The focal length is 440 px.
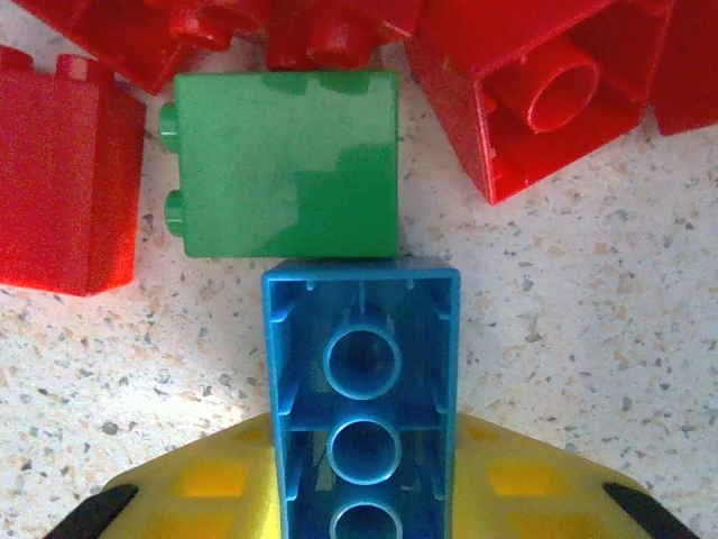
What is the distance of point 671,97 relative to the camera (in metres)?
0.07

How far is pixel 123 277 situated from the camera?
0.09m

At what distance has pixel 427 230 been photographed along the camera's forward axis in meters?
0.09

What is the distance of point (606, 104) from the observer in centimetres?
7.9

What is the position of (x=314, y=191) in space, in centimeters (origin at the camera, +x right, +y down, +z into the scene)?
(-0.8, -1.4, 7.5)

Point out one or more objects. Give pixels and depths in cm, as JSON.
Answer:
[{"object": "green brick", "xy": [286, 163], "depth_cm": 7.5}, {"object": "blue brick", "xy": [361, 382], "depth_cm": 7.7}]

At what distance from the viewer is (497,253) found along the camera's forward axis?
0.09 meters

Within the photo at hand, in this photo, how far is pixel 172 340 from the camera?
9.7 cm

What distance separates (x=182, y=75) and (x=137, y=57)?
0.01m

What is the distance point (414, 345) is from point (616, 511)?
0.04 m

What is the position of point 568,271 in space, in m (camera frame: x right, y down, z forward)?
(0.044, -0.001, 0.092)

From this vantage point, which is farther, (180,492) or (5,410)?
(5,410)

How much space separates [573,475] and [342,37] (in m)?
0.07

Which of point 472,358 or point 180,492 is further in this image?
point 472,358

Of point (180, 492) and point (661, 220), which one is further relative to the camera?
point (661, 220)

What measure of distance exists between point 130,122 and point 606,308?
104 mm

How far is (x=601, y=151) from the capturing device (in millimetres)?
88

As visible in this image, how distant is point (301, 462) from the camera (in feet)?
0.27
